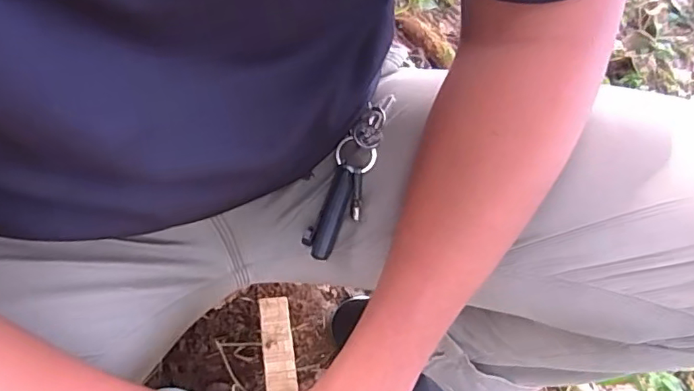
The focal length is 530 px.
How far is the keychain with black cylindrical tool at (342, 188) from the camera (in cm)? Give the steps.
Edge pixels: (384, 98), (321, 260)
Actual span parallel to the image plane ≈ 12.8 cm
Apparent span = √((384 − 321)² + (260 − 98)²) = 174 px
Distance from the camera = focal length × actual span / apparent span = 530 × 12.8 / 174 = 39.0 cm
